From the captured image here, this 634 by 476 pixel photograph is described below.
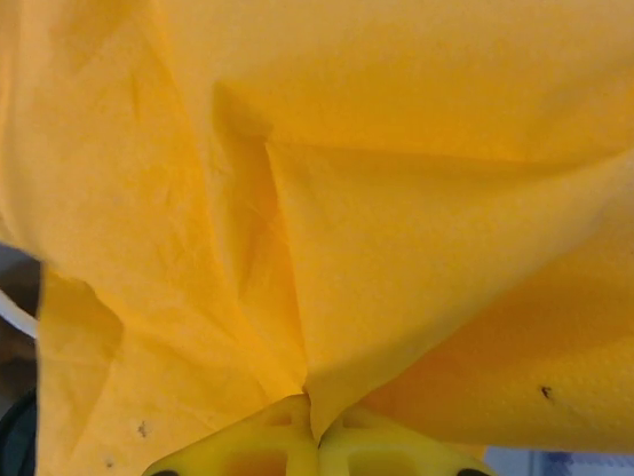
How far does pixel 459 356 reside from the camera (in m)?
0.091

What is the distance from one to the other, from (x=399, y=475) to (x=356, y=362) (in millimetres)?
20

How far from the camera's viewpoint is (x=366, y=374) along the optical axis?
81mm

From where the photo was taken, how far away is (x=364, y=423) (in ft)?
0.253

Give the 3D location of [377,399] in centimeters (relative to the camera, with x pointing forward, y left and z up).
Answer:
(9.0, -1.2, -3.3)

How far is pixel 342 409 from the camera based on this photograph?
79 mm

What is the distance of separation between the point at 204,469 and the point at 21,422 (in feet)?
0.767

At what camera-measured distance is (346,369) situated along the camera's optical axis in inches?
3.17

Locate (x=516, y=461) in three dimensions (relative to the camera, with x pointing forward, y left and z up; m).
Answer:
(0.513, -0.232, -0.260)

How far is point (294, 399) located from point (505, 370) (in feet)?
0.140

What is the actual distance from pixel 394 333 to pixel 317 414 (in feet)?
0.068

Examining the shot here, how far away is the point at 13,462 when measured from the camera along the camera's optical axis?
22.5 centimetres

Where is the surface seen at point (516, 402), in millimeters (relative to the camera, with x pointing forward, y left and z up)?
(89, -40, -33)

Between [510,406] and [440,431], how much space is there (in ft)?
0.050

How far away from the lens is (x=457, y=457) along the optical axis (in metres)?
0.066

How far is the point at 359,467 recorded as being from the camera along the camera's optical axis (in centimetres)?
6.9

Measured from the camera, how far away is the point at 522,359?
89mm
